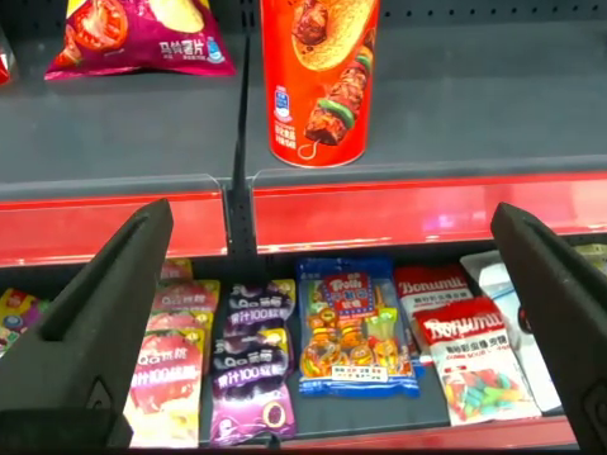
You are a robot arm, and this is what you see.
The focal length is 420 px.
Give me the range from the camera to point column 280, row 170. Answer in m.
0.256

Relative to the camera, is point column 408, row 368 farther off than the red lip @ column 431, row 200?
Yes.

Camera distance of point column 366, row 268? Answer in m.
0.688

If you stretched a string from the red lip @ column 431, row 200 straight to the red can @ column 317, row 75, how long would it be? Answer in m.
0.101

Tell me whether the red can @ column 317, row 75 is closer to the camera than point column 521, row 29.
Yes.

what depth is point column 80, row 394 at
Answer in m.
0.072

